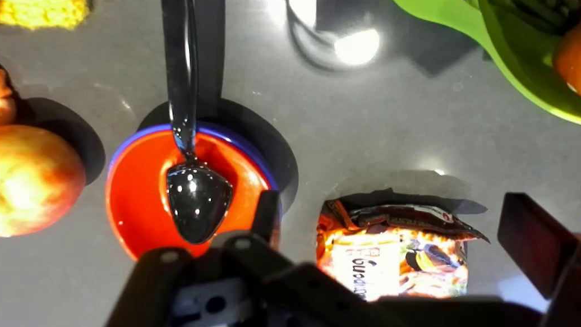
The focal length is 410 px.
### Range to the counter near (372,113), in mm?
Approx. 314 mm.

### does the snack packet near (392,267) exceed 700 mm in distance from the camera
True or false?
False.

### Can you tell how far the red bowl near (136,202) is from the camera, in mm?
Approx. 348 mm.

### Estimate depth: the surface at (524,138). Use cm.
Approx. 30.6 cm.

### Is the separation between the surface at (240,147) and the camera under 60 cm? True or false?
True.

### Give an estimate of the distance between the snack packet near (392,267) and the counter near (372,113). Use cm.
Approx. 12.8 cm.

